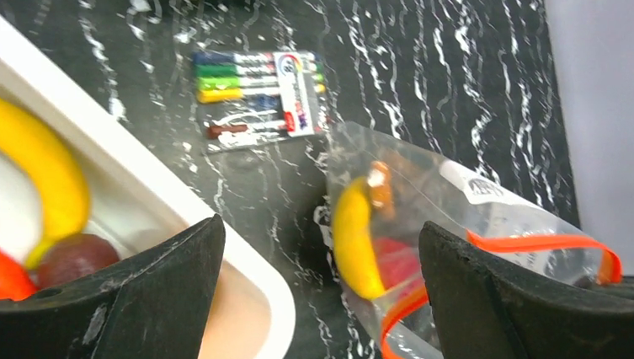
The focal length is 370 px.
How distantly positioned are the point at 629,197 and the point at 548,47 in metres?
0.302

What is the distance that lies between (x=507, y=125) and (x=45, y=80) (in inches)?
23.50

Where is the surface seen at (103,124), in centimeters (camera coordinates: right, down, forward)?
(-11.7, -3.0, 20.1)

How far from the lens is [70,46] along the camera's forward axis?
1.050 feet

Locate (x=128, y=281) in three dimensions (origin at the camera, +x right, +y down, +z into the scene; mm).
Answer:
(-44, 24, 84)

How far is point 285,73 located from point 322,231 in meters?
0.180

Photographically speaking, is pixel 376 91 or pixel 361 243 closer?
pixel 361 243

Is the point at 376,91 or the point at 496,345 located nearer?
the point at 496,345

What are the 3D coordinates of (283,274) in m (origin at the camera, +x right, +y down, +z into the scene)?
(-0.036, 0.103, 0.395)

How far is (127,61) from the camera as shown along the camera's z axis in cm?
34.0

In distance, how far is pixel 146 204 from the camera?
0.292 metres

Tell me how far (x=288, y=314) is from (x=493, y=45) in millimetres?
547

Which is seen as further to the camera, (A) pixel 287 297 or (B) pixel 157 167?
(A) pixel 287 297

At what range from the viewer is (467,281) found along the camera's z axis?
9.5 cm

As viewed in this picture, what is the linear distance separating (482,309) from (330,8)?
0.430 metres

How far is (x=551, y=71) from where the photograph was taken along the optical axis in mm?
645

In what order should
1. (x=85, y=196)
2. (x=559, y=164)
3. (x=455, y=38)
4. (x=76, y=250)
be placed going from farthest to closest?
1. (x=559, y=164)
2. (x=455, y=38)
3. (x=85, y=196)
4. (x=76, y=250)

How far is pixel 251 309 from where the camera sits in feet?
0.862

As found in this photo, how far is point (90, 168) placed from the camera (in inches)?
11.78

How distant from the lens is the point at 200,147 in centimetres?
36.4

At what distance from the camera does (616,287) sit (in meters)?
0.206

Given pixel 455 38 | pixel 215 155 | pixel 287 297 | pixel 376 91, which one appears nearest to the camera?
pixel 287 297

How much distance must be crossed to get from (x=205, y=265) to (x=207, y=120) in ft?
0.853
